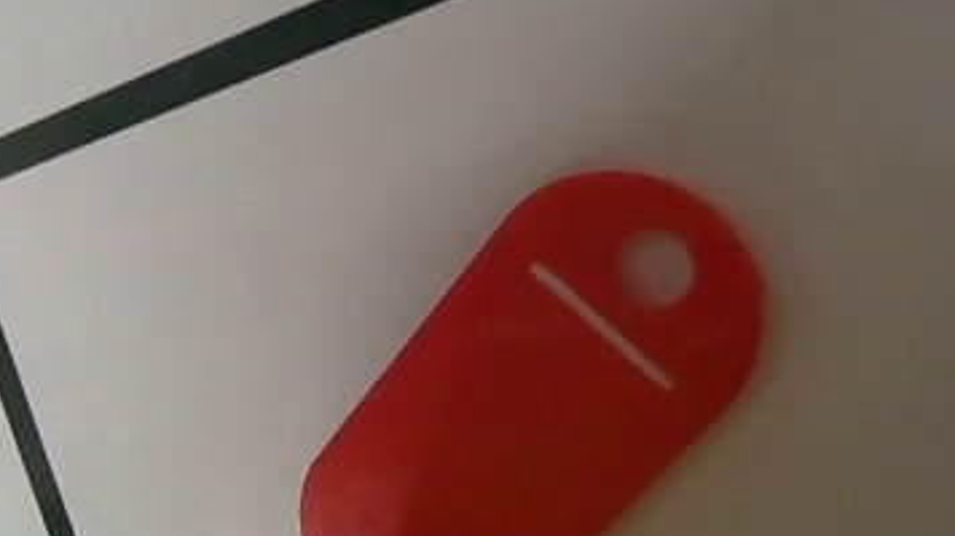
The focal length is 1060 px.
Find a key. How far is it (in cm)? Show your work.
Position in the image: (540, 408)
Edge pixels: (426, 320), (635, 499)
Size in the image = √((635 - 426)² + (499 - 320)²) = 275 px
Physical size ≈ 2.2 cm
Distance = focal length × physical size / size in the image = 1060 × 2.2 / 275 = 8.5 cm
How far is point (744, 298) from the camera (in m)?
0.077
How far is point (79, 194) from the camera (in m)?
0.103
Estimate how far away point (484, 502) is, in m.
0.090
